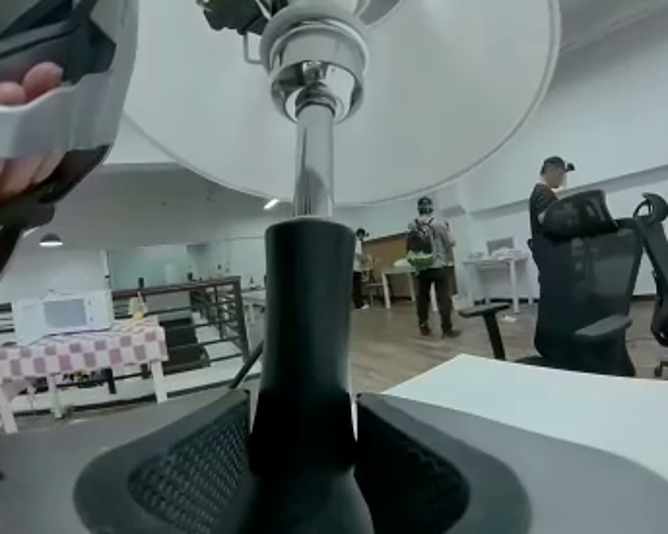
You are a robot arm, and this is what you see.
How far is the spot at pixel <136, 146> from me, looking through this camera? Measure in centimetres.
238.3
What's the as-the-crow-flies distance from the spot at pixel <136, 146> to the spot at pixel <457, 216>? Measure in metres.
4.303
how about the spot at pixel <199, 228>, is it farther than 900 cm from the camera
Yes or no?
no
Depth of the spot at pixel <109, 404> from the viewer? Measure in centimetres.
192.0
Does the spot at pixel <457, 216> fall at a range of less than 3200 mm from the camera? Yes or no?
no
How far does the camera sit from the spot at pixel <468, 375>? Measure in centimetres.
54.7
